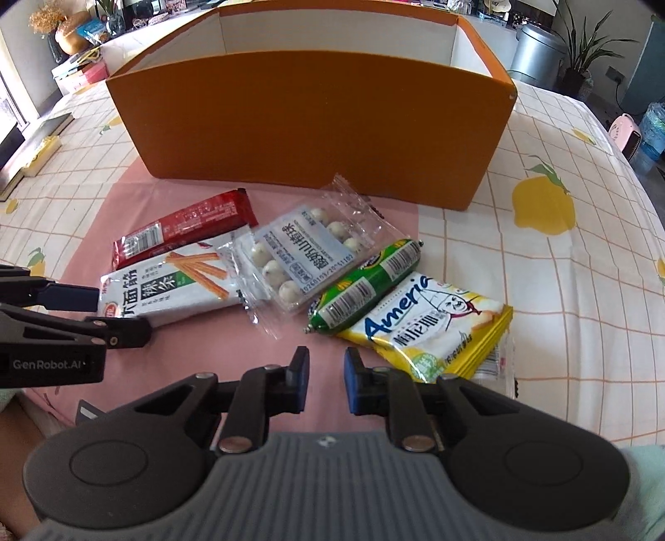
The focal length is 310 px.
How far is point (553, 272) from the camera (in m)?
0.198
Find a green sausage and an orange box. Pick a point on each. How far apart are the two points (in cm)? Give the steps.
Green sausage: pixel (356, 294), depth ≈ 17.4 cm
Orange box: pixel (393, 96), depth ≈ 15.6 cm
Difference across the image ≈ 11.6 cm
Depth difference = 17.4 - 15.6 = 1.8 cm
Distance = sqrt(difference across the image^2 + depth difference^2) = sqrt(11.6^2 + 1.8^2) = 11.7 cm
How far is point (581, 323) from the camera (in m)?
0.178
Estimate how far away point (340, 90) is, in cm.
15.9
